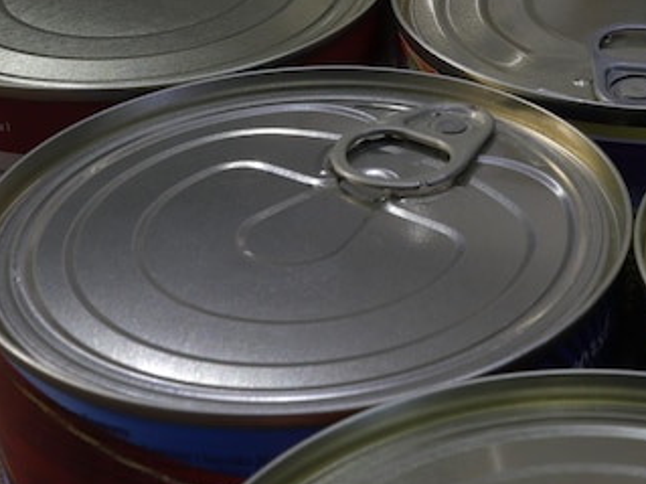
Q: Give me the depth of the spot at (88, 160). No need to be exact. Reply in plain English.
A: It's roughly 36 cm from the lens.
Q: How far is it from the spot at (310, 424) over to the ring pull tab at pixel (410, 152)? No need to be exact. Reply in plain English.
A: Looks like 6 cm.
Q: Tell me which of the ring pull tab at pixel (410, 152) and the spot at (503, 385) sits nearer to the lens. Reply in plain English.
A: That would be the spot at (503, 385).
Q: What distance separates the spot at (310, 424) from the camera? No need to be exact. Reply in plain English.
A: Somewhere near 31 cm.
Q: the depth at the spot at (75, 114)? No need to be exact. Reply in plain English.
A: About 37 cm from the camera.
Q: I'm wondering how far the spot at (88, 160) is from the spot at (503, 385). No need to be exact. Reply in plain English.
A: About 8 cm, straight-line.
